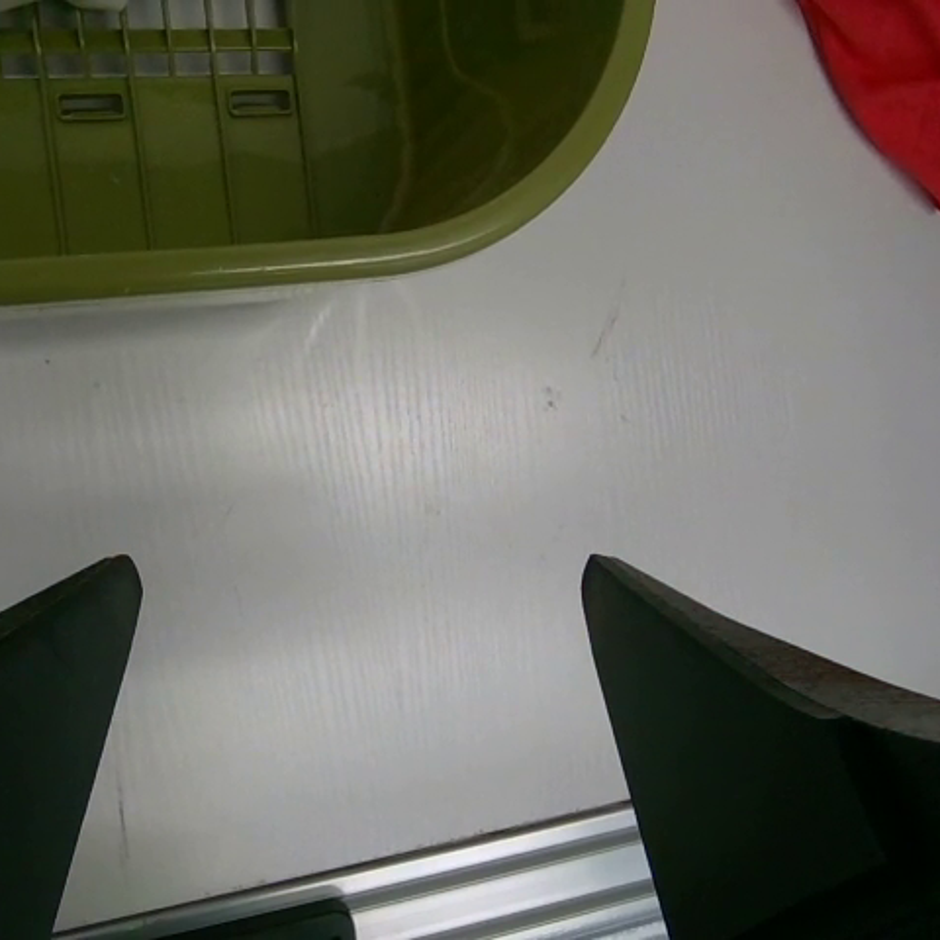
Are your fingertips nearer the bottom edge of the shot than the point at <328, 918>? No.
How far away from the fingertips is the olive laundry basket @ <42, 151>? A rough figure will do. 9 inches.
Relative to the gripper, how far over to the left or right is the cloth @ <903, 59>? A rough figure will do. 10 inches to the right.
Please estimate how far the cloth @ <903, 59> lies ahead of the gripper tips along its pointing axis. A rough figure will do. 12 inches.
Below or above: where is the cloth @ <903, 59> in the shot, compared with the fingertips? Above.
